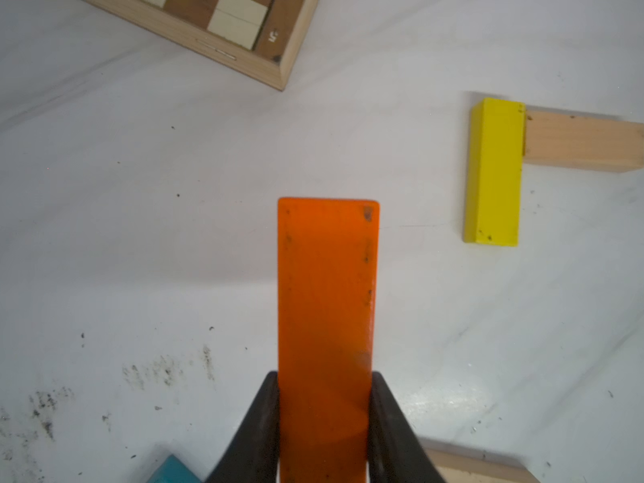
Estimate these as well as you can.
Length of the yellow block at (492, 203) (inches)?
3.4
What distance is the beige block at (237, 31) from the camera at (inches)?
5.9
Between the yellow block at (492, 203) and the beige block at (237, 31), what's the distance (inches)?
7.0
